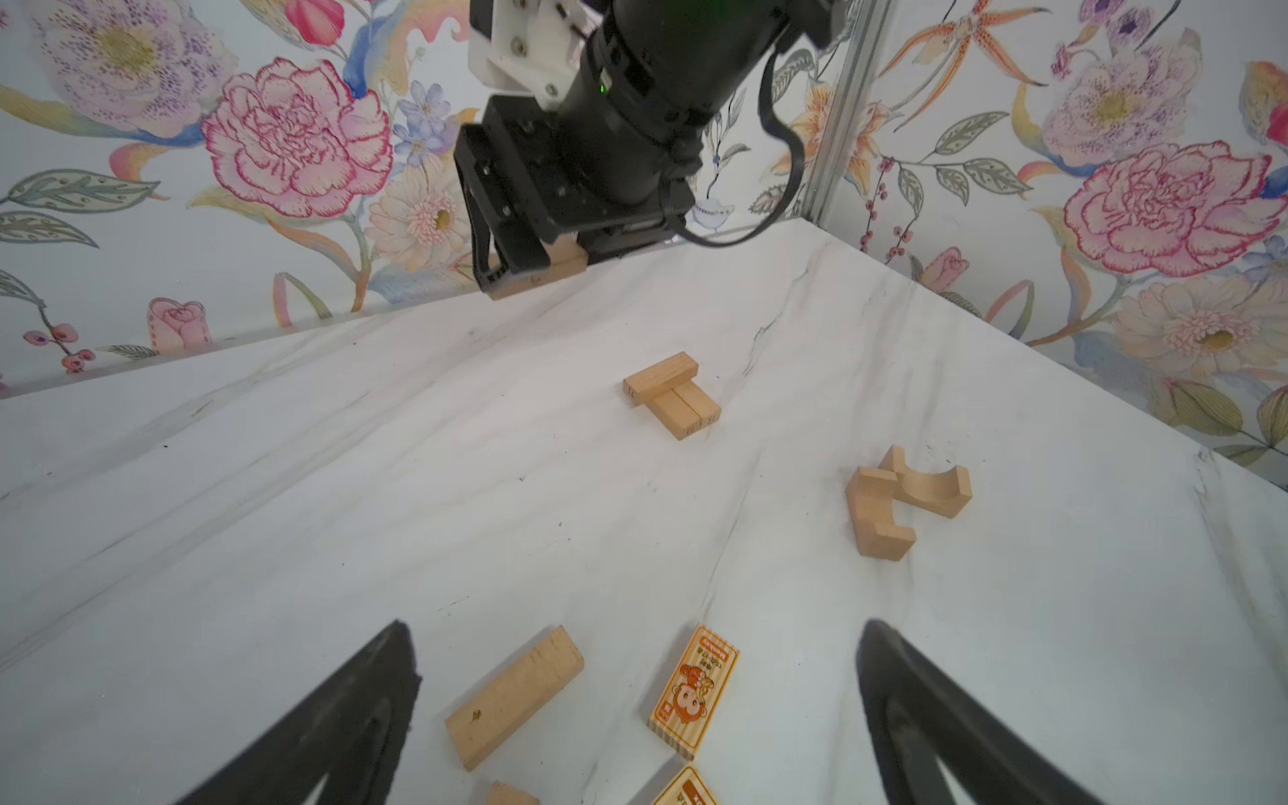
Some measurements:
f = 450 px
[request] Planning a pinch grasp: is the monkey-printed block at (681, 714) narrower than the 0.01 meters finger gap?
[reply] nope
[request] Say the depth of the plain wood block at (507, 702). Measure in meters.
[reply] around 0.251 meters
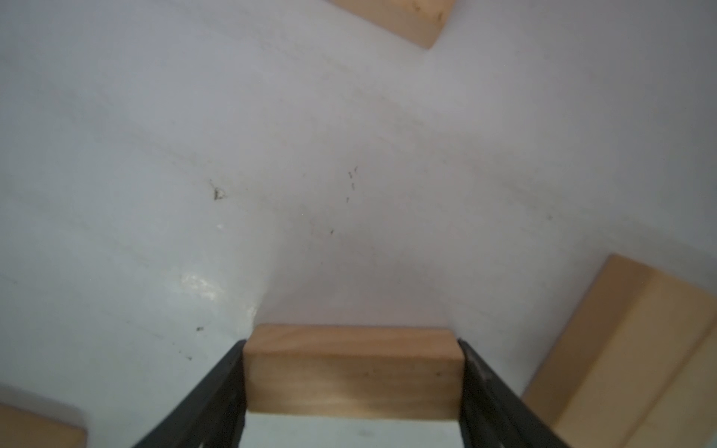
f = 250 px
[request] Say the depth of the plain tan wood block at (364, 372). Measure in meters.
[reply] around 0.083 meters
